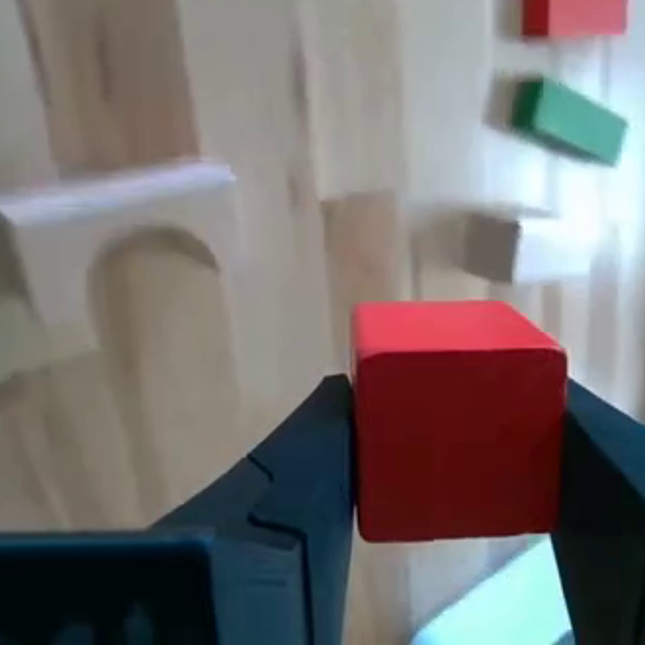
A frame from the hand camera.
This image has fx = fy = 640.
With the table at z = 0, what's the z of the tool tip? roughly 13.5 cm
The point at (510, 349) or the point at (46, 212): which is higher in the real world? the point at (510, 349)
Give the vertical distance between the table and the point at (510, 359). roughly 15.4 cm
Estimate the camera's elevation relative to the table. roughly 20.5 cm
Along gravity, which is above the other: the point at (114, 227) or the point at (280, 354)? the point at (114, 227)
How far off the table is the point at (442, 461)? roughly 15.1 cm
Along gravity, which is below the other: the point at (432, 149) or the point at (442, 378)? the point at (432, 149)
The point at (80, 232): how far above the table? roughly 2.8 cm
